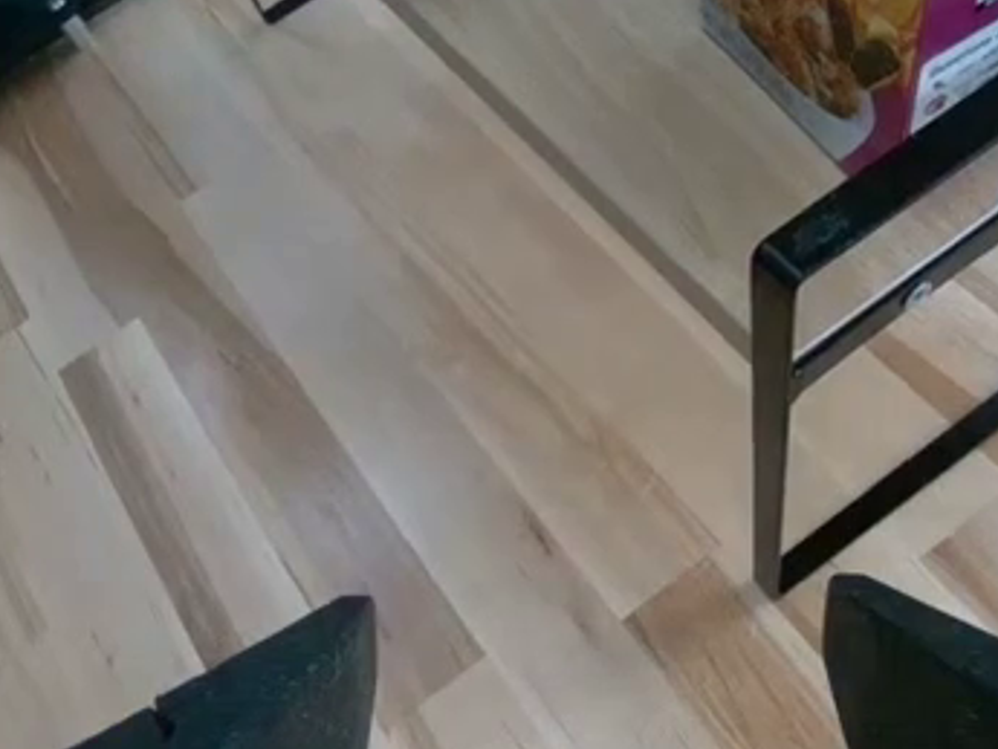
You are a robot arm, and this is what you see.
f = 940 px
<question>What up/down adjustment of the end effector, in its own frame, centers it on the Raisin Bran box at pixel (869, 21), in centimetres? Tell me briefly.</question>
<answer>Shift 6.9 cm up.</answer>
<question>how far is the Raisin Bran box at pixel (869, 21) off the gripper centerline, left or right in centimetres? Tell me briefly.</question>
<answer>5.2 cm right, approximately.</answer>
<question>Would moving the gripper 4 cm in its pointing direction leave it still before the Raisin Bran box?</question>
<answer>Yep.</answer>
